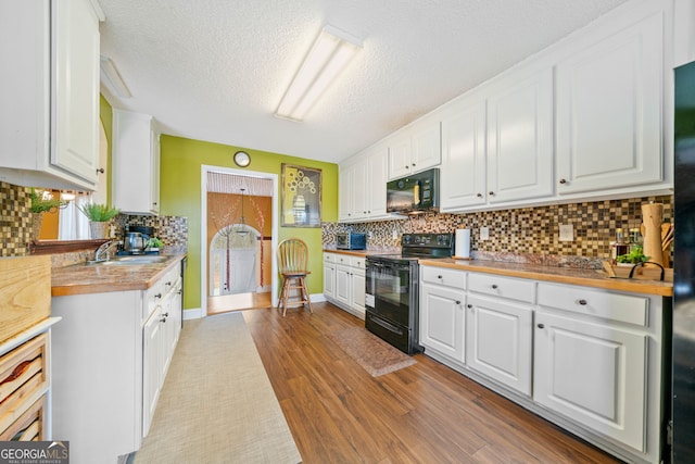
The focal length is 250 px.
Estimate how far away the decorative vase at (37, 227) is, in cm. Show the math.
Edges: (37, 212), (36, 241)
Physical size ≈ 16.2 cm
Apparent size = sqrt((37 - 36)^2 + (241 - 212)^2) = 29 px
Depth = focal length * physical size / apparent size = 250 * 16.2 / 29 = 139.7 cm
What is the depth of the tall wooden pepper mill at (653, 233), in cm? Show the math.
Edges: (652, 203), (653, 262)
Physical size ≈ 30.9 cm
Apparent size = sqrt((653 - 652)^2 + (262 - 203)^2) = 59 px
Depth = focal length * physical size / apparent size = 250 * 30.9 / 59 = 130.9 cm
